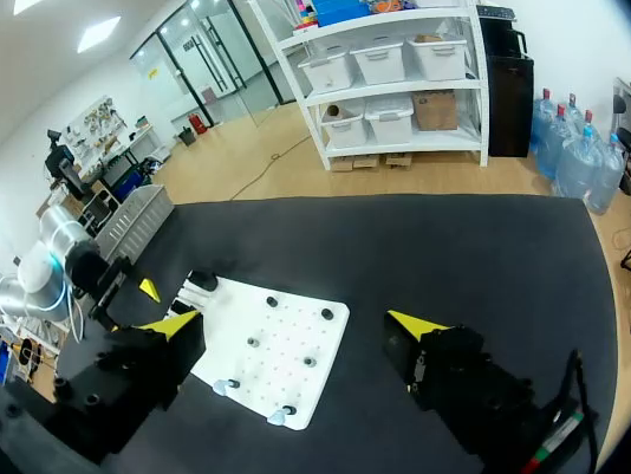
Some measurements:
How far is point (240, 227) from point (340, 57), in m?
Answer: approx. 1.239 m
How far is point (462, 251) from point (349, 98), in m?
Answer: approx. 1.346 m
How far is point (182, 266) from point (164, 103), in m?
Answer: approx. 4.867 m
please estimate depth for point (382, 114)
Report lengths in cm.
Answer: approx. 135.2 cm
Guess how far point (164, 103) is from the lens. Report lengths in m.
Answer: approx. 3.640 m
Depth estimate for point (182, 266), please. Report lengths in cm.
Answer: approx. 45.1 cm
